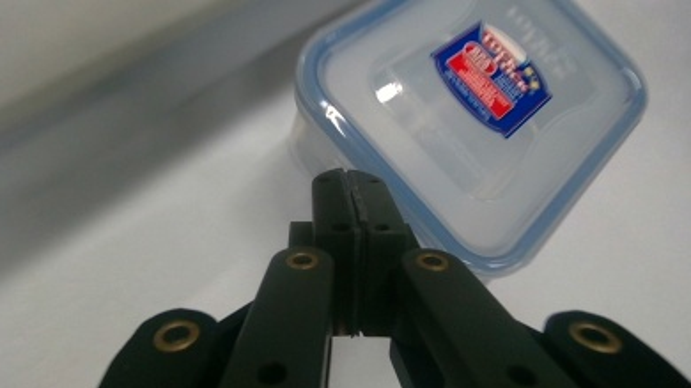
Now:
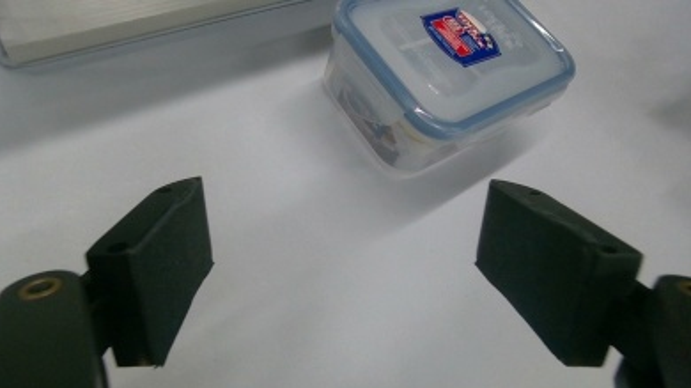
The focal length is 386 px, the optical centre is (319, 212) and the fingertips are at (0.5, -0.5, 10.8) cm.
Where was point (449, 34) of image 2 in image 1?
[476, 79]
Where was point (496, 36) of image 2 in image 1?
[540, 61]
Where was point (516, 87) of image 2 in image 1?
[579, 150]
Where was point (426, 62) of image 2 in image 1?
[457, 152]
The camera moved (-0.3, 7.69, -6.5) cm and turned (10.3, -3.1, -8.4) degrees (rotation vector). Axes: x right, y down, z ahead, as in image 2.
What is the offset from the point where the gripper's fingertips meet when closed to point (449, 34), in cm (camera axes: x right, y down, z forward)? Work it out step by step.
Same point in image 1: (476, 79)
Lens distortion: small
Corrected for the turn = (476, 79) rotated by (-10.3, 3.1, 8.4) degrees = (507, 175)
Parallax in y = 175 − 34 = 141 px
Pixels from centre = 175 − 212 = -37 px
Depth = (focal length × move down − pixels from centre × move ahead) ÷ parallax = (386 × 7.69 − (-37) × (-6.5)) ÷ 141 = (2968.34 − 240.5) ÷ 141 = 2727.84 ÷ 141 = 19.3 cm
Right of the camera ≈ 6.6 cm
Down from the camera ≈ -9.1 cm
Offset = (right, down, depth) − fingertips = (6.6, -9.1, 19.3) − (0.5, -0.5, 10.8) = (6.1, -8.6, 8.5) cm
Between the fingers? no
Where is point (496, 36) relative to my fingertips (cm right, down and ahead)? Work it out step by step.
Same point in image 1: (540, 61)
Lens distortion: small
Corrected for the turn = (540, 61) rotated by (-10.3, 3.1, 8.4) degrees = (572, 167)
Parallax in y = 167 − 36 = 131 px
Pixels from centre = 167 − 212 = -45 px
Depth = (focal length × move down − pixels from centre × move ahead) ÷ parallax = (386 × 7.69 − (-45) × (-6.5)) ÷ 131 = (2968.34 − 292.5) ÷ 131 = 2675.84 ÷ 131 = 20.4 cm
Right of the camera ≈ 9.5 cm
Down from the camera ≈ -9.5 cm
Offset = (right, down, depth) − fingertips = (9.5, -9.5, 20.4) − (0.5, -0.5, 10.8) = (9.0, -9.0, 9.6) cm
Between the fingers? no
